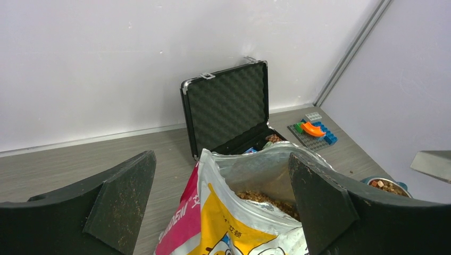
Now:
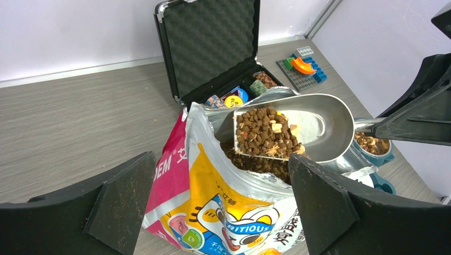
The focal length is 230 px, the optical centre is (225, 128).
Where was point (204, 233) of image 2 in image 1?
out of view
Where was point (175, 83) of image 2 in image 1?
[195, 144]
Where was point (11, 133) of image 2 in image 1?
[54, 185]
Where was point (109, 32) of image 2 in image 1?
[144, 104]
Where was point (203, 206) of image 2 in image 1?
[213, 247]
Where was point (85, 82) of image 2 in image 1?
[119, 144]
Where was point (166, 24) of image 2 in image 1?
[189, 95]
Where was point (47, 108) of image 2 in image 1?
[86, 165]
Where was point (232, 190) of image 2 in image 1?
[237, 222]
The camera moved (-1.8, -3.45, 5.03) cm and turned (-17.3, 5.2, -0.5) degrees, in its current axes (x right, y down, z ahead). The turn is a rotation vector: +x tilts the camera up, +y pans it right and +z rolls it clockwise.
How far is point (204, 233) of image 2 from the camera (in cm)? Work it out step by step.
Same point in image 1: out of view, so can't triangulate
Depth by eye ≈ 29.8 cm
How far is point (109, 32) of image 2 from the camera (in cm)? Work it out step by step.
Same point in image 1: (144, 104)
Lens distortion: small
With the camera's turn undone = (144, 104) rotated by (17.3, -5.2, 0.5) degrees = (112, 26)
Parallax in y = 26 - 32 = -6 px, too small to triangulate
Depth by eye ≈ 49.8 cm
